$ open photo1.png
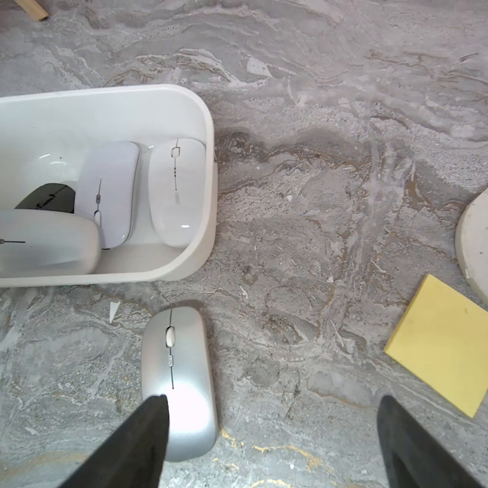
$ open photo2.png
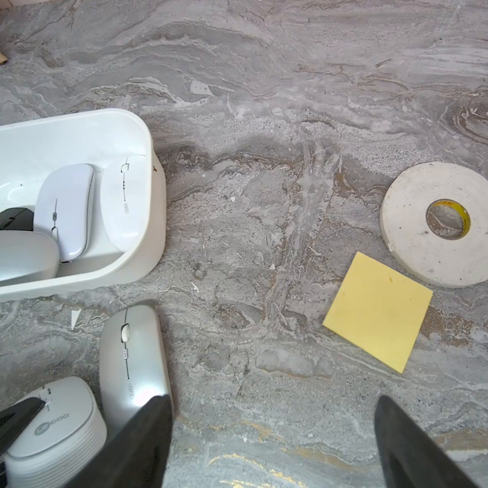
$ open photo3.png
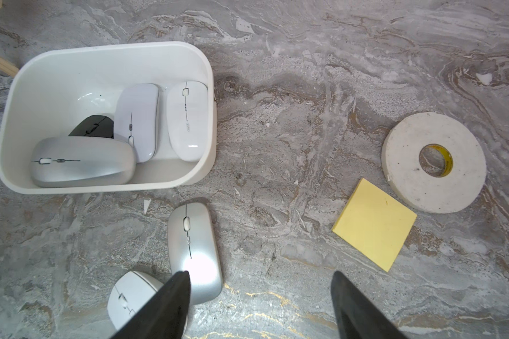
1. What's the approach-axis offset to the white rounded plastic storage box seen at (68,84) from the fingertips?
22.7 centimeters.
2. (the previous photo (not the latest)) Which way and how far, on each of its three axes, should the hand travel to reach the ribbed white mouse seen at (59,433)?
Left by 14.9 centimeters / down by 10.6 centimeters / forward by 5.8 centimeters.
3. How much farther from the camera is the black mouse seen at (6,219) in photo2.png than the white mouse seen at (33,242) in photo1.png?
6.9 centimeters.
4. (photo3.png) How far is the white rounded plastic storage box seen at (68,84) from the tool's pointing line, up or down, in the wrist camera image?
Up by 6.8 centimeters.
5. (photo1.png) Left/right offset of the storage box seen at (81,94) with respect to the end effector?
Left by 17.8 centimeters.
